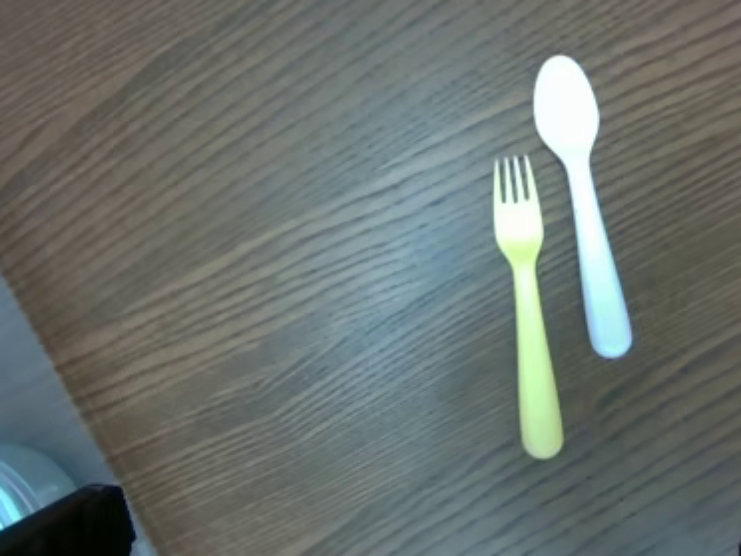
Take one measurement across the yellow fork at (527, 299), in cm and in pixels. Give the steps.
Real size ≈ 16.3 cm
Endpoints: (510, 158), (547, 457)
Size in pixels = √((547 - 510)² + (457 - 158)²) = 301 px
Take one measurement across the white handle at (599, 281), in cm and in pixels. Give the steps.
Real size ≈ 10.6 cm
Endpoints: (575, 161), (615, 357)
Size in pixels = √((615 - 575)² + (357 - 161)²) = 200 px
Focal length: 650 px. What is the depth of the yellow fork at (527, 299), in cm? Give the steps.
Depth = focal length · real size / size in pixels = 650 · 16.3 / 301 = 35.2 cm
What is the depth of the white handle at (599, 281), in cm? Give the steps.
Depth = focal length · real size / size in pixels = 650 · 10.6 / 200 = 34.5 cm
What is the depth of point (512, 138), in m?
0.35
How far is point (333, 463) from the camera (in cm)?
36.3
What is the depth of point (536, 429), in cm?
34.7
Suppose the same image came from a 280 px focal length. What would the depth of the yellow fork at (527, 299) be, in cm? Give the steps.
Depth = focal length · real size / size in pixels = 280 · 16.3 / 301 = 15.2 cm
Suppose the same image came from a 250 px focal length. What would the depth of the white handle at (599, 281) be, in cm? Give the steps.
Depth = focal length · real size / size in pixels = 250 · 10.6 / 200 = 13.2 cm
